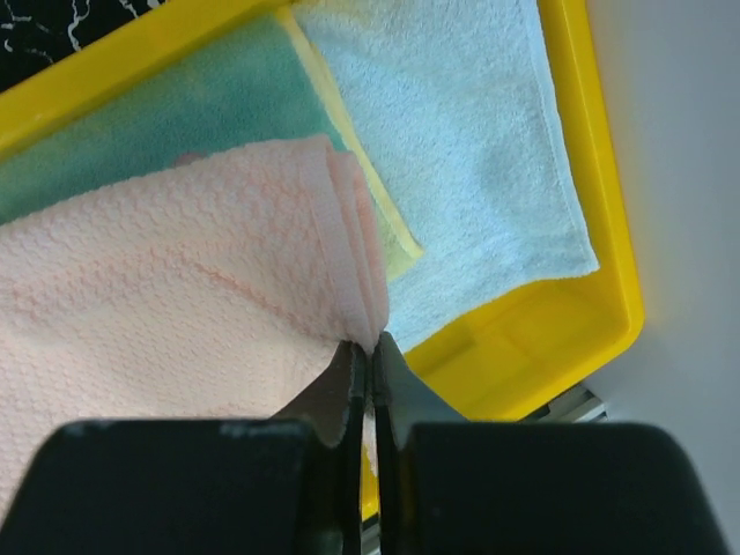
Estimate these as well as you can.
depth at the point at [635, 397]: 32.7 centimetres
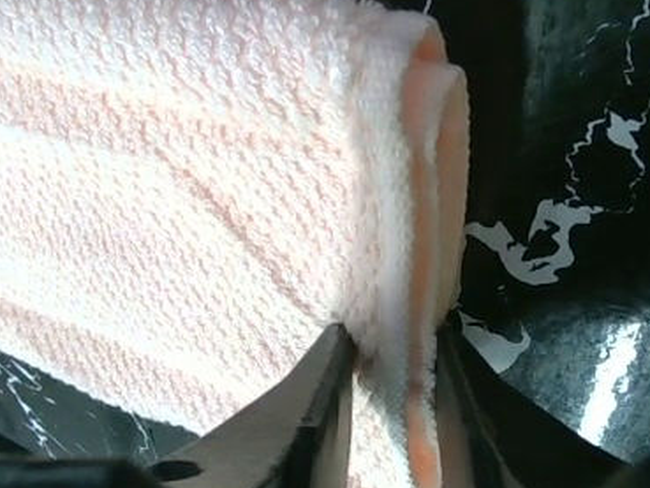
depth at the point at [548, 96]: 10.3 centimetres
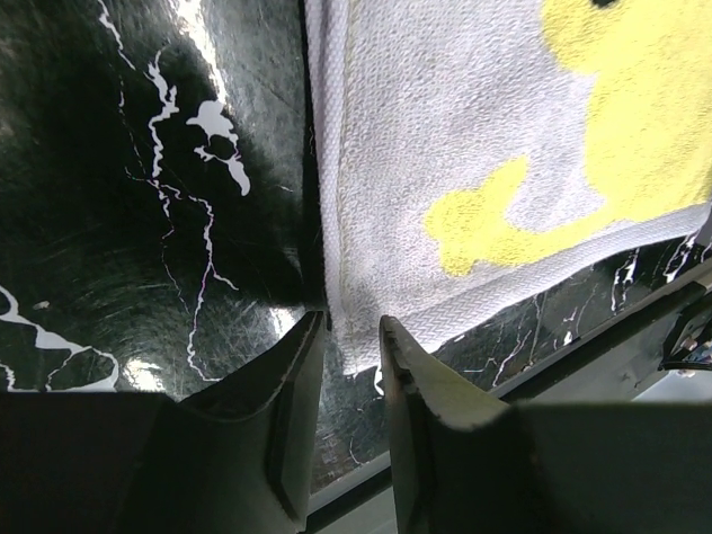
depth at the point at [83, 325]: 11.8 centimetres
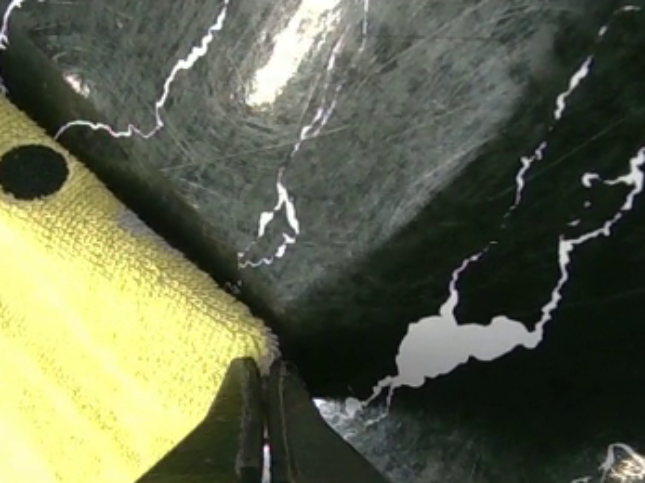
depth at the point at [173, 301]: 14.6 centimetres
